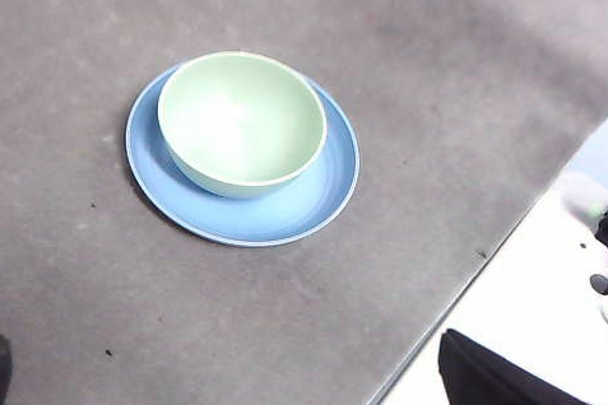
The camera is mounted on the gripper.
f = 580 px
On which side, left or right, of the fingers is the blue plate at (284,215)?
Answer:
Right
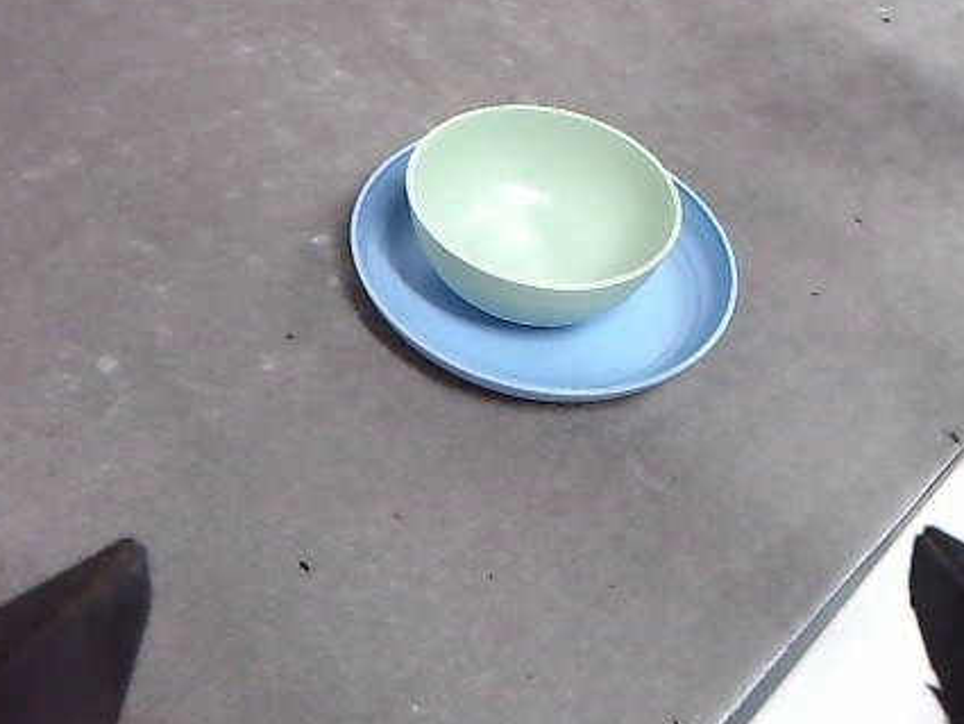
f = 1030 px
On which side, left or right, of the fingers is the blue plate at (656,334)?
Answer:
Right
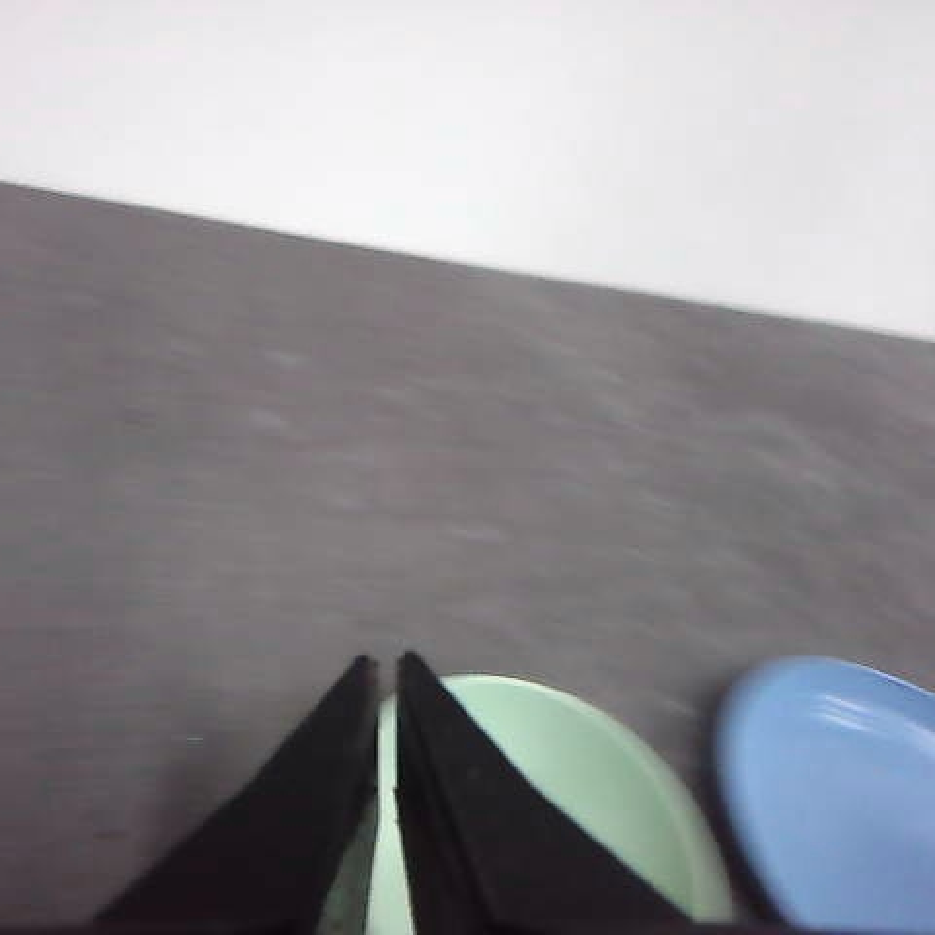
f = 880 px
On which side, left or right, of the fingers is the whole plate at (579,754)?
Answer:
Right
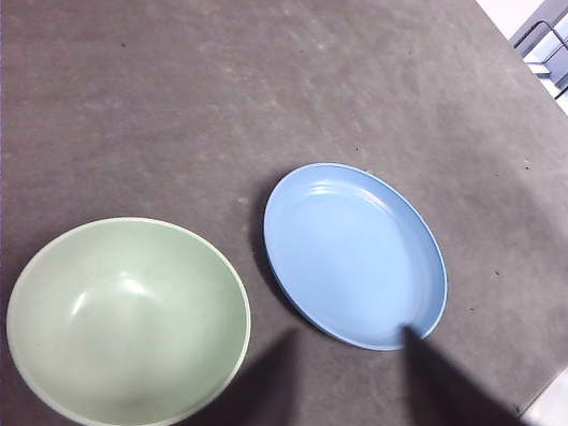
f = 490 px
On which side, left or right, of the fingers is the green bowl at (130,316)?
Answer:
Left
